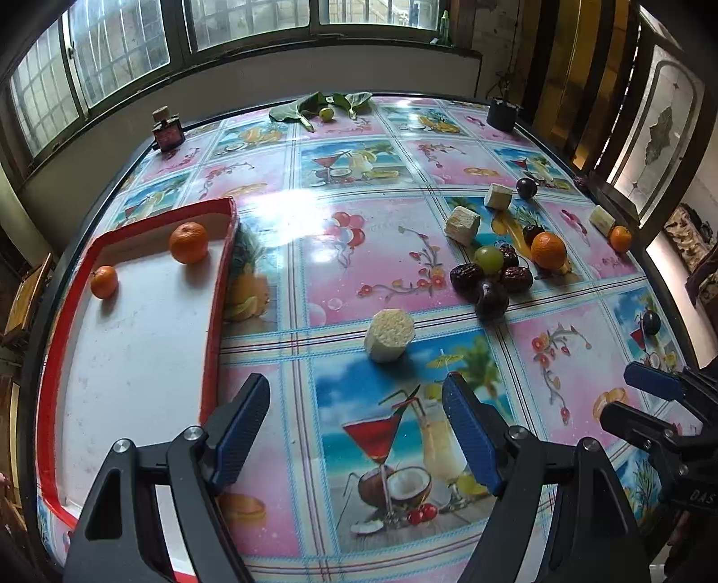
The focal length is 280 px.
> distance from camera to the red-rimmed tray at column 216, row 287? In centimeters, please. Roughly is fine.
That's 17 cm.
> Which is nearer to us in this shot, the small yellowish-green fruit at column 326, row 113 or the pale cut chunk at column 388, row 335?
The pale cut chunk.
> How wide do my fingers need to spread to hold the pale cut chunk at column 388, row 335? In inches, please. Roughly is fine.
The pale cut chunk at column 388, row 335: about 1 in.
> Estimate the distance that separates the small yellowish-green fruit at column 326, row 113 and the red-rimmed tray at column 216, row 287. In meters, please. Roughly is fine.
About 0.37 m.
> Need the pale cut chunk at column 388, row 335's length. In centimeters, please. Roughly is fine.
Maybe 4 cm.
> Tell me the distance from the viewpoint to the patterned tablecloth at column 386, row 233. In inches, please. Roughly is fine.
About 9 in.
